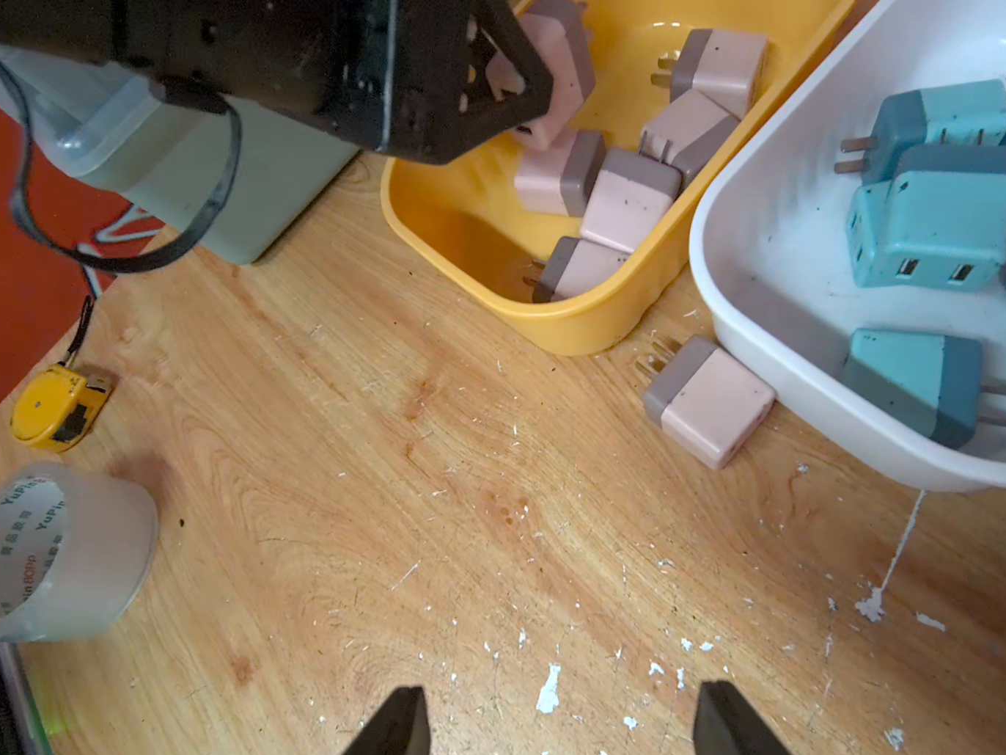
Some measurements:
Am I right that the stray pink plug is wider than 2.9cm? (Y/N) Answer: Y
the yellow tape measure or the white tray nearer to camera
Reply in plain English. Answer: The white tray is in front.
